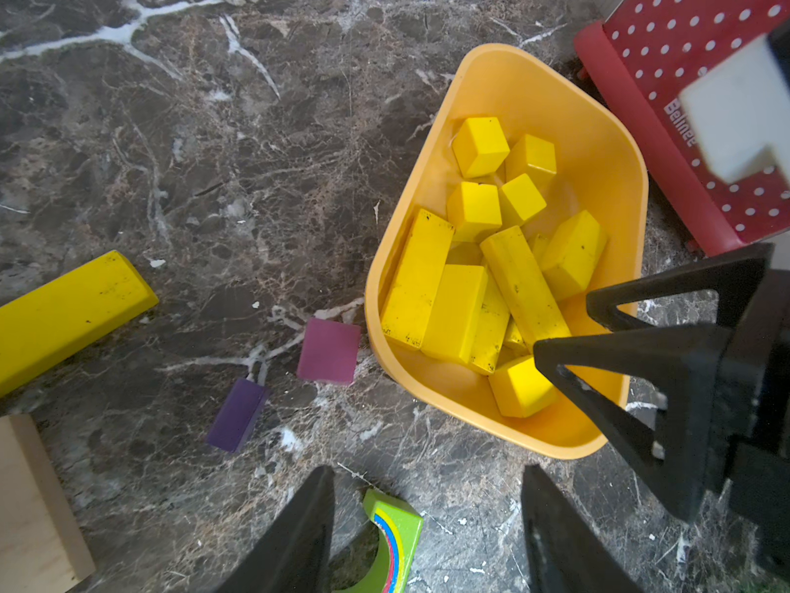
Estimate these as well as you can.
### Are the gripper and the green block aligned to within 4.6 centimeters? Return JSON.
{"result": false}

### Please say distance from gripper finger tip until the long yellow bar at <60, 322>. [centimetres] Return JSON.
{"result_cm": 18.9}

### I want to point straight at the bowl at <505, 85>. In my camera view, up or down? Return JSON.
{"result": "up"}

